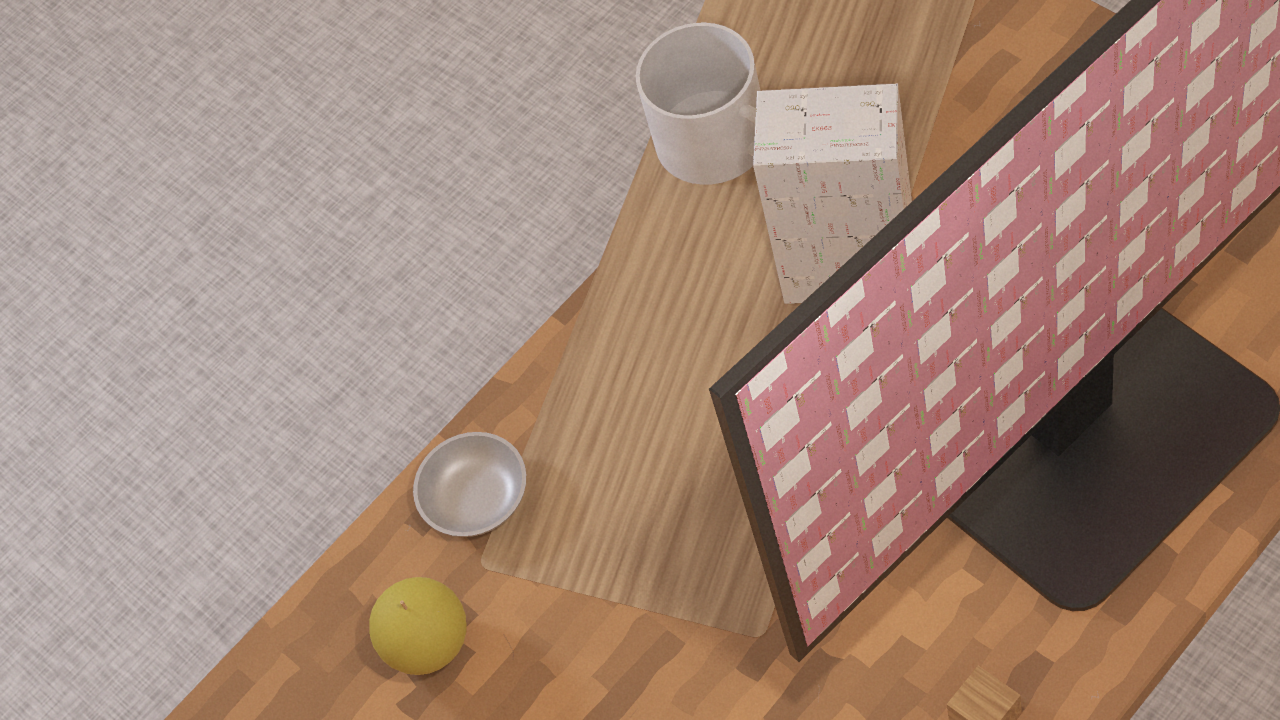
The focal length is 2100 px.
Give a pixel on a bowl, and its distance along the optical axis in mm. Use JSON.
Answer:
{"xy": [470, 484], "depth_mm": 1522}

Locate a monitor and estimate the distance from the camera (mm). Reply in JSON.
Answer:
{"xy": [1026, 334], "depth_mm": 1240}

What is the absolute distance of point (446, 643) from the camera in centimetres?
142.0

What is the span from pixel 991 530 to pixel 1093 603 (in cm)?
8.5

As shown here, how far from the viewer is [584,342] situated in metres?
1.570

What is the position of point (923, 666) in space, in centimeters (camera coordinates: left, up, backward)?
(-18.8, -20.3, -139.7)

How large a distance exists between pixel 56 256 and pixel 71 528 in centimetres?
36.8

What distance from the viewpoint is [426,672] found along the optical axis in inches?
56.37

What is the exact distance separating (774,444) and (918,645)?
37.0 centimetres

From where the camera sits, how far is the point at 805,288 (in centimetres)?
153.5

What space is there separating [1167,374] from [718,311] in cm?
32.8

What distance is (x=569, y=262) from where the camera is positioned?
2.350m

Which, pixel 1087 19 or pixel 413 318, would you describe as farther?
pixel 413 318

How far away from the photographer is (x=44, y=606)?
224.9 centimetres

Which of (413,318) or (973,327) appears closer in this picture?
(973,327)

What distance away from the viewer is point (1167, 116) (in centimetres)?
119.3

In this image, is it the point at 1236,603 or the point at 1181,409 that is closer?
the point at 1181,409

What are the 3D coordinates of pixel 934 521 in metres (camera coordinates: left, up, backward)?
(-0.185, -0.101, -1.320)

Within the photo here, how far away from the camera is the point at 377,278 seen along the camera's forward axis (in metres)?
2.386
